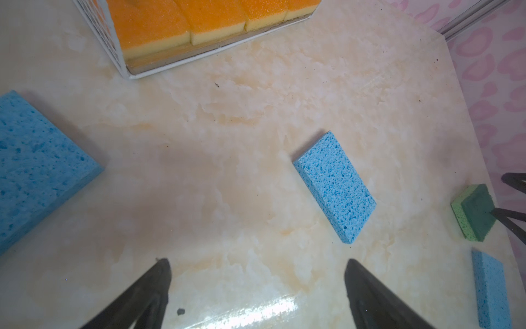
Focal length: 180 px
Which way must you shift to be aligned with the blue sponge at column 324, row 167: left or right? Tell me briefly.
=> Hmm, right.
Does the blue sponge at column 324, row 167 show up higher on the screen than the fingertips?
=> Yes.
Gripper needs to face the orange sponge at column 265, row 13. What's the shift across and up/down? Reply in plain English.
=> 1.5 centimetres to the right and 14.3 centimetres up, then it's aligned.
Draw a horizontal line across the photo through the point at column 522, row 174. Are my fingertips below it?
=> Yes.
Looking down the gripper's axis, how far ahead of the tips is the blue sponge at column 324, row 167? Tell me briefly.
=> Around 15.0 centimetres to go.
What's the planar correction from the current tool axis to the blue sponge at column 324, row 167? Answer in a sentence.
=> In the gripper frame, pointing the fingers straight at the blue sponge at column 324, row 167 calls for a shift of 9.0 centimetres to the right and 2.3 centimetres down.
